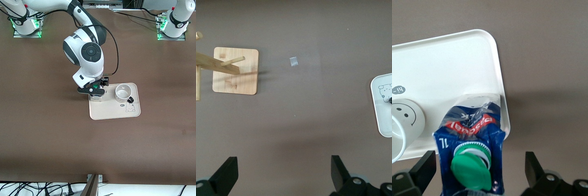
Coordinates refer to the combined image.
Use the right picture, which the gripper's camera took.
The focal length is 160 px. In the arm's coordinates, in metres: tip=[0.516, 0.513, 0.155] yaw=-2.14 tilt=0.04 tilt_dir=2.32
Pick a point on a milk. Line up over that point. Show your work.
Milk: pixel (473, 143)
Where the gripper would land: (482, 156)
Error right in the picture ≈ -0.004 m
Error up in the picture ≈ 0.030 m
Picture right, in the arm's axes = (cos(yaw), sin(yaw)) = (cos(-2.14), sin(-2.14)) = (-0.539, -0.842)
Picture up, in the arm's axes = (-sin(yaw), cos(yaw)) = (0.842, -0.539)
Move = error right × picture right + error up × picture up = -0.004 × (-0.539, -0.842) + 0.030 × (0.842, -0.539) = (0.027, -0.013) m
Goal = tip + move = (0.516, 0.513) + (0.027, -0.013) = (0.543, 0.500) m
Distance to move = √(0.027² + (-0.013)²) = 0.030 m
Lined up before moving (within 0.02 m)? 0.030 ≥ 0.02, so no
